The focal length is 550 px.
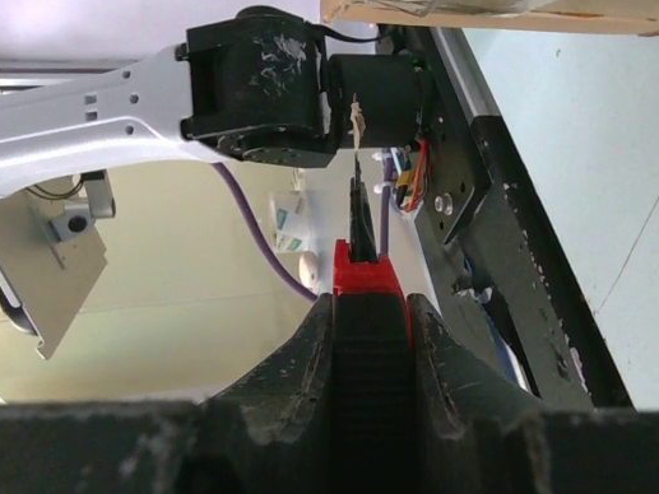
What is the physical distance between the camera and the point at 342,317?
10.7cm

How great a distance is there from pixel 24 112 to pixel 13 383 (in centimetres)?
188.1

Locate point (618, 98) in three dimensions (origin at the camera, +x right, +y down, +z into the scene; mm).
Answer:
(113, -58, 203)

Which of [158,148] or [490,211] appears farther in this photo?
[158,148]

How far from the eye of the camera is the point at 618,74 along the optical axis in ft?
0.661

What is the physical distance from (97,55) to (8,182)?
0.345 m

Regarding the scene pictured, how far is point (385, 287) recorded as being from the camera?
0.366 feet

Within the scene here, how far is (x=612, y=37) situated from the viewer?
20.4 centimetres

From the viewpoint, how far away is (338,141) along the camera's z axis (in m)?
0.351

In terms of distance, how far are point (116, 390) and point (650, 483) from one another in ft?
7.434

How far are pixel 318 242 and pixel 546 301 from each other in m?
0.547

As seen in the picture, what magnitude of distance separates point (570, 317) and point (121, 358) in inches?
74.09

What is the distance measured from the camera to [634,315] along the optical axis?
0.206 metres

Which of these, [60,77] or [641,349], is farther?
[60,77]

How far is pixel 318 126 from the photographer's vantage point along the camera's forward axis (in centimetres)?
32.8

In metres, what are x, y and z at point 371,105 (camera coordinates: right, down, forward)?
(0.027, -0.090, 0.345)

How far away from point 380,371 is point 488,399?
27 mm

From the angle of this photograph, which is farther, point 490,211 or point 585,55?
point 490,211

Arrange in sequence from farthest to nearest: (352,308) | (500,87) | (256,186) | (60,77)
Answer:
(256,186) → (60,77) → (500,87) → (352,308)

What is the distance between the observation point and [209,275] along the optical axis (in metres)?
1.623

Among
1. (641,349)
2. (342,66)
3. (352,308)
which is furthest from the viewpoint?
(342,66)

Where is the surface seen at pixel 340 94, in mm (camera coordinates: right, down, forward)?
(8, -97, 348)

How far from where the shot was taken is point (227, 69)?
1.057 ft
